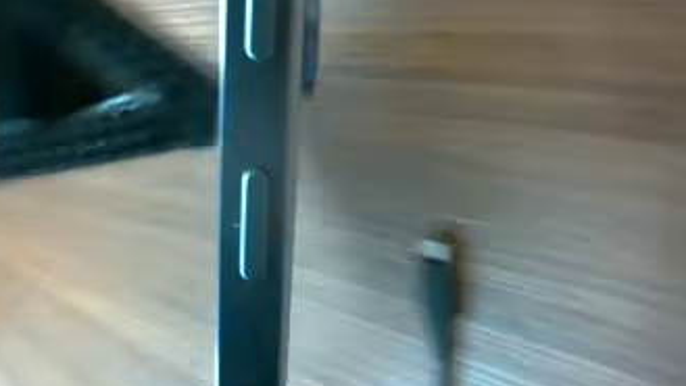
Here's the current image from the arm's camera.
**Identify whichever of pixel (317, 188) and pixel (88, 253) lies farther from the camera.**
Pixel (88, 253) is the farther one.

**What's nearer the camera in this picture, pixel (46, 105) or pixel (169, 1)?**
Going with pixel (46, 105).

**Camera distance of pixel (332, 384), in inches?**
Its depth is about 10.3 in.

**Estimate, in the real 3D scene, the distance from pixel (357, 15) to pixel (317, 188). Measure in inches.**
approx 2.5 in

**From the camera, how far is pixel (357, 15), in inches?**
8.9 in.

